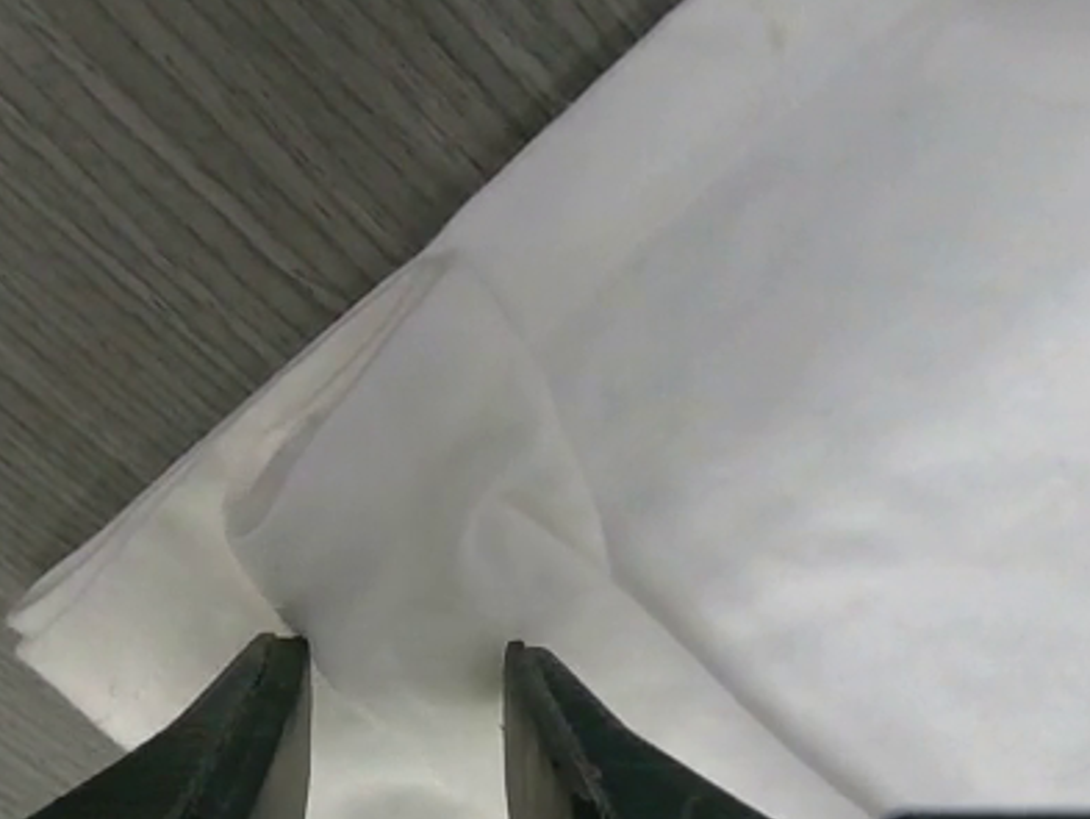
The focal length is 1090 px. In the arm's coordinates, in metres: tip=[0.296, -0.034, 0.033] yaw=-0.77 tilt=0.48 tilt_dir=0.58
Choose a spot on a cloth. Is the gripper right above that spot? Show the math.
Cloth: pixel (847, 392)
Spot straight below the gripper: (388, 600)
Gap right in the picture: about 0.069 m
Gap up in the picture: about 0.031 m
Picture right, in the arm's axes = (cos(yaw), sin(yaw)) = (cos(-0.77), sin(-0.77)) = (0.718, -0.696)
Picture up, in the arm's axes = (-sin(yaw), cos(yaw)) = (0.696, 0.718)
Move = gap right * picture right + gap up * picture up = 0.069 * (0.718, -0.696) + 0.031 * (0.696, 0.718) = (0.071, -0.026) m
Goal = tip + move = (0.296, -0.034) + (0.071, -0.026) = (0.367, -0.060) m
Distance to move = sqrt(0.071^2 + (-0.026)^2) = 0.076 m
Lined up (within 0.02 m)? 0.076 >= 0.02, so no
